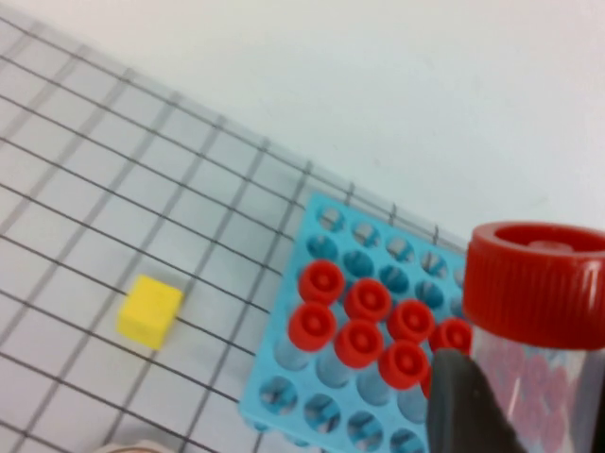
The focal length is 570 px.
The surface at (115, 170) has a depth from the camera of 19.5 inches.
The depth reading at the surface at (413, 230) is 22.5 inches.
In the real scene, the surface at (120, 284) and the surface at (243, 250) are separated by 4.2 inches, point to point.
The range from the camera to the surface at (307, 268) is 16.3 inches.
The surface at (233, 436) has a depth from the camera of 16.3 inches.
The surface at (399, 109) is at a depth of 19.5 inches.
